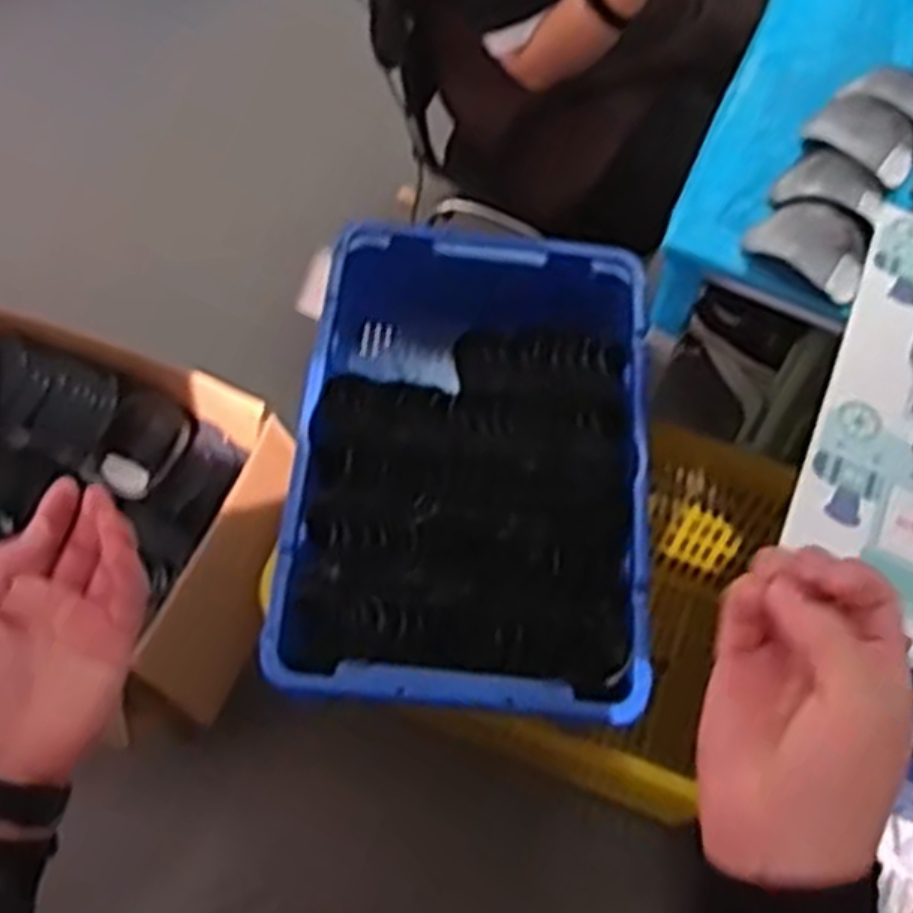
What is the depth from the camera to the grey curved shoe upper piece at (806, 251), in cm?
128.5
